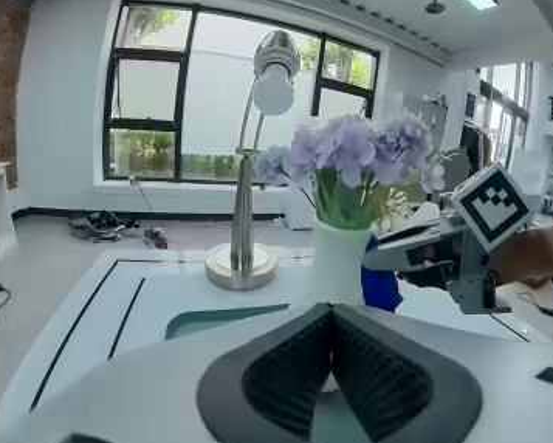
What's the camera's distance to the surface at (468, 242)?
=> Approximately 13.8 centimetres.
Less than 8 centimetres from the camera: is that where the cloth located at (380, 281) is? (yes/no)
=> No
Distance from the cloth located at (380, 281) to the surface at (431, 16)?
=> Approximately 195.8 centimetres.
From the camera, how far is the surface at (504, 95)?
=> It's 201.4 centimetres away.
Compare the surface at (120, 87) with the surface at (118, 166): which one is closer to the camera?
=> Pretty sure it's the surface at (120, 87).
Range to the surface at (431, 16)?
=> That's 103.6 centimetres.
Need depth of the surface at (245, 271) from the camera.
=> Depth: 27.1 centimetres.
